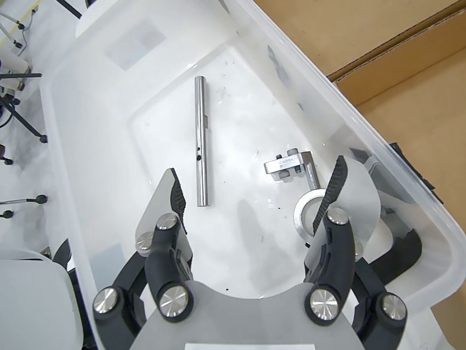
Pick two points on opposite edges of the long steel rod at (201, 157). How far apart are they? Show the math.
Physical span ~ 15.2 cm
Edge pixels: (200, 76), (203, 206)
Apparent span = sqrt((203 - 200)**2 + (206 - 76)**2) = 130 px
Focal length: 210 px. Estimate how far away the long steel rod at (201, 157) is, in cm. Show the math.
Distance from the camera = focal length * physical span / apparent span = 210 * 15.2 / 130 = 24.6 cm
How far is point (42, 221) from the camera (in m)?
1.327
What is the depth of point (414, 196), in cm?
9.0
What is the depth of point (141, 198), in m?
0.244
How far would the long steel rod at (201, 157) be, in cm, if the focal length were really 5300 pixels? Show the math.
Distance from the camera = focal length * physical span / apparent span = 5300 * 15.2 / 130 = 619.7 cm
